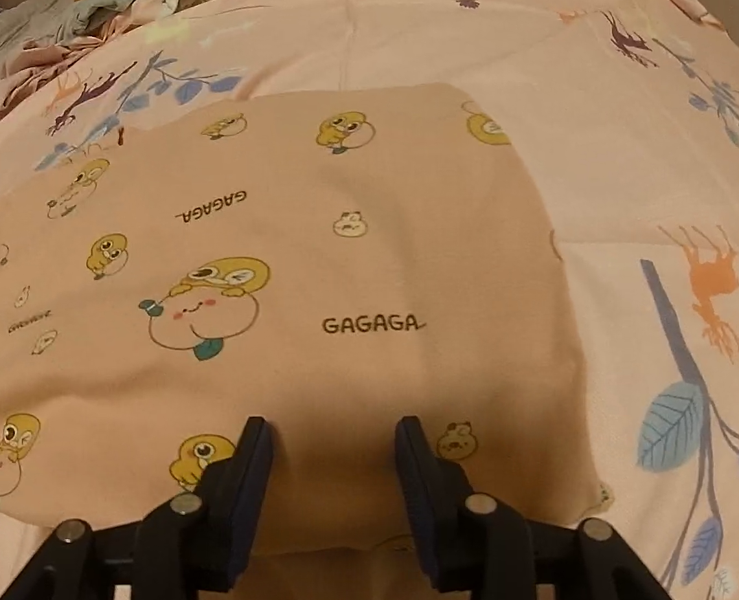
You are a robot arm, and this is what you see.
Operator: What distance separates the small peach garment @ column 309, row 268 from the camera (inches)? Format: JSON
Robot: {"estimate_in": 5.4}
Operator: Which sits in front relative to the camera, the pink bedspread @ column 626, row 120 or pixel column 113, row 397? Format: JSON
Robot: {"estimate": "pixel column 113, row 397"}
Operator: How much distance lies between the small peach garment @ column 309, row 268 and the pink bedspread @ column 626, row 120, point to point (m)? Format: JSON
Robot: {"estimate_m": 0.242}
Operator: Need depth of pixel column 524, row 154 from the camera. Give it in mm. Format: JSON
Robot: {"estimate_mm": 188}
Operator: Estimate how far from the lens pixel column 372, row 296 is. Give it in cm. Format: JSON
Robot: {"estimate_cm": 12.8}
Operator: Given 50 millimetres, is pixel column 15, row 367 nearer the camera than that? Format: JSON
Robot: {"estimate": false}
